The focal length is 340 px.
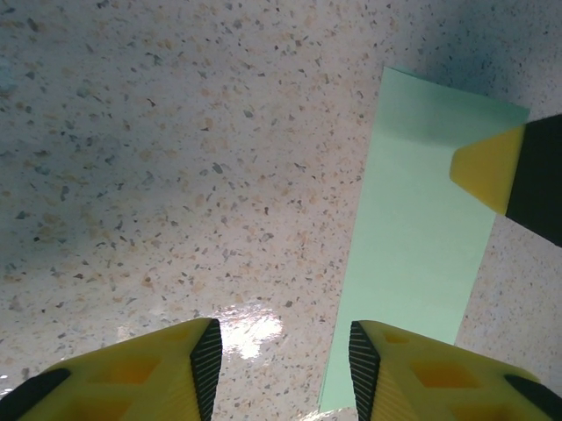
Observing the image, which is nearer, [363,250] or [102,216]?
[102,216]

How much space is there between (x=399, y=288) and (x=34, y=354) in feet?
0.597

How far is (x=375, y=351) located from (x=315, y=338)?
11.4 cm

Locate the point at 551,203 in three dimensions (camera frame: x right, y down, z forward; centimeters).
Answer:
(9.9, -0.2, 12.4)

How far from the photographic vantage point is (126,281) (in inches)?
5.00

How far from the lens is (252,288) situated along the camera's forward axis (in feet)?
0.509

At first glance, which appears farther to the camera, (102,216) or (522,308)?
(522,308)

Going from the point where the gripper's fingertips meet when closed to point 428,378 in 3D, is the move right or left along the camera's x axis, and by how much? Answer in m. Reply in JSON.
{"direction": "right", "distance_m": 0.029}

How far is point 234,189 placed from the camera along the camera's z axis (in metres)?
0.145

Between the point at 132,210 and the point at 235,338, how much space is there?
0.240 feet

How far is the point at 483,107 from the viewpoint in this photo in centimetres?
22.9

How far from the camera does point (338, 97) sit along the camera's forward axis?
0.166 m

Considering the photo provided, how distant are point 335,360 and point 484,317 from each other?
0.151m

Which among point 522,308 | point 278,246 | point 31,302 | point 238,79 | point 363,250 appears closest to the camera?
point 31,302

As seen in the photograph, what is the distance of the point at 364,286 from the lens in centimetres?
19.2

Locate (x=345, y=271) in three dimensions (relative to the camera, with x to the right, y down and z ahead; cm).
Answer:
(3.5, 3.3, 18.3)

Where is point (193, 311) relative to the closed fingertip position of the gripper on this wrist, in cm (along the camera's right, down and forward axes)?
(-3.8, 0.8, 4.9)

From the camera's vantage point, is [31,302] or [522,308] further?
[522,308]

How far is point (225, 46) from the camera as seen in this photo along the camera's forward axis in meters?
0.135

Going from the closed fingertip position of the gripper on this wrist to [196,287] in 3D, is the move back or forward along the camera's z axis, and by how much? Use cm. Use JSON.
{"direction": "forward", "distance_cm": 4.8}

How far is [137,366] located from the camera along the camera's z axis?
7.0 centimetres

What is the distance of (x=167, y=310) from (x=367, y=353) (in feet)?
0.291

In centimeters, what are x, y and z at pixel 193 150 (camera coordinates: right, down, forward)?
(-3.4, -2.3, 13.4)

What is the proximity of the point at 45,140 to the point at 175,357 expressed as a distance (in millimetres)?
86

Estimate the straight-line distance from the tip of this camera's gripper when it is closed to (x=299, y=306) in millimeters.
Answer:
79

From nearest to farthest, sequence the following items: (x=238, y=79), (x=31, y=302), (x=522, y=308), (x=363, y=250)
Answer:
(x=31, y=302), (x=238, y=79), (x=363, y=250), (x=522, y=308)

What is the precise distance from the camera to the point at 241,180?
5.73 inches
